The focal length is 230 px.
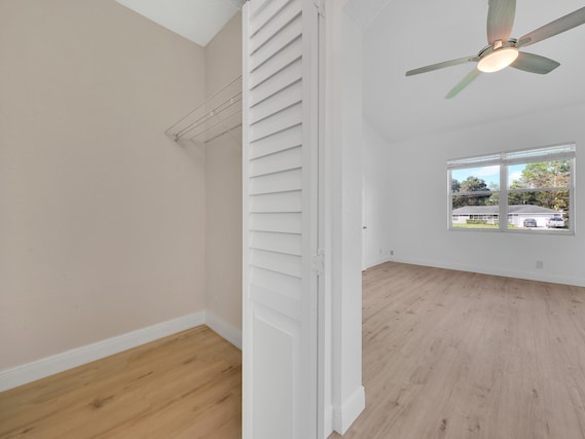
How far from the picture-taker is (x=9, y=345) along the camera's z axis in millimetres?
1466

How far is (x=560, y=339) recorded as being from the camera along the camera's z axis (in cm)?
193

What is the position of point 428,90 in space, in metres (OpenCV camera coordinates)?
(2.02, -1.91, 3.35)

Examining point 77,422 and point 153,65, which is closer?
point 77,422

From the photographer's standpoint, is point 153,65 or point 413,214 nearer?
point 153,65

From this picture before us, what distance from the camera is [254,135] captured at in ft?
3.43

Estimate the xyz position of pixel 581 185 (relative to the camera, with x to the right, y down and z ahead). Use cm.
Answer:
(420, -49, 324)

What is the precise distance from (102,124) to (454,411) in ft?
9.85

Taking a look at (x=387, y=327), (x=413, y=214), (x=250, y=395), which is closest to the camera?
(x=250, y=395)

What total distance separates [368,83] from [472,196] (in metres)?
2.94

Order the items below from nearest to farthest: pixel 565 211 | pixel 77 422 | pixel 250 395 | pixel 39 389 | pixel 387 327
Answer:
pixel 250 395 → pixel 77 422 → pixel 39 389 → pixel 387 327 → pixel 565 211

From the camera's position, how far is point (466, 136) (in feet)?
13.7

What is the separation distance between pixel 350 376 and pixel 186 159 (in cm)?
212

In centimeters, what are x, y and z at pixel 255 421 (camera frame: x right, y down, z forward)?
(-16, 89, 100)

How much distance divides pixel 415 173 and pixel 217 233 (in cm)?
437

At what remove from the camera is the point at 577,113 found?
3.24m

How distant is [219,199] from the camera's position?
2.09 metres

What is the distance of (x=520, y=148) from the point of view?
3696 millimetres

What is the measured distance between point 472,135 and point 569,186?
5.11 feet

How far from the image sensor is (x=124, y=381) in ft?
4.94

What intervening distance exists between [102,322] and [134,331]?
0.78ft

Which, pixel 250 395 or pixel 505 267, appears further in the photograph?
pixel 505 267

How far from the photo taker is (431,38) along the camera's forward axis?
2.49 metres
